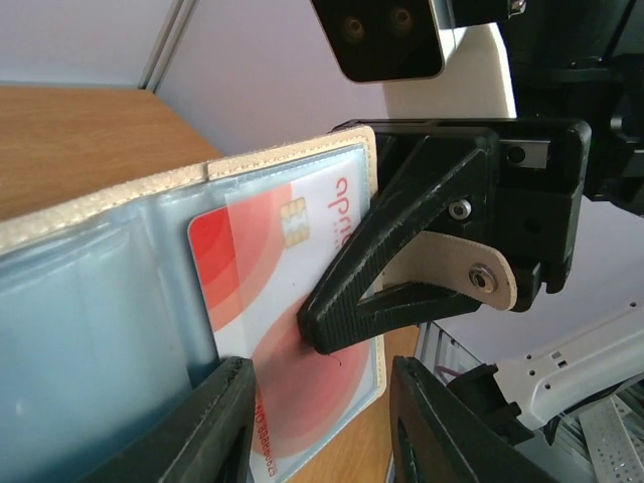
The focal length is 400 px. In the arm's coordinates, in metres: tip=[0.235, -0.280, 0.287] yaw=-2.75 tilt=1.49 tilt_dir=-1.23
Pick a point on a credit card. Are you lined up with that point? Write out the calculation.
Credit card: at (265, 249)
Spot straight below the gripper: (272, 426)
Error right in the picture ≈ -0.028 m
Error up in the picture ≈ 0.015 m
Picture right, in the arm's axes = (cos(yaw), sin(yaw)) = (cos(-2.75), sin(-2.75)) = (-0.924, -0.382)
Picture up, in the arm's axes = (-sin(yaw), cos(yaw)) = (0.382, -0.924)
Move = error right · picture right + error up · picture up = -0.028 · (-0.924, -0.382) + 0.015 · (0.382, -0.924) = (0.032, -0.003) m
New position = tip + move = (0.235, -0.280) + (0.032, -0.003) = (0.267, -0.283) m
Distance to move = √(0.032² + (-0.003)²) = 0.032 m
Lined up (within 0.02 m)? 0.032 ≥ 0.02, so no
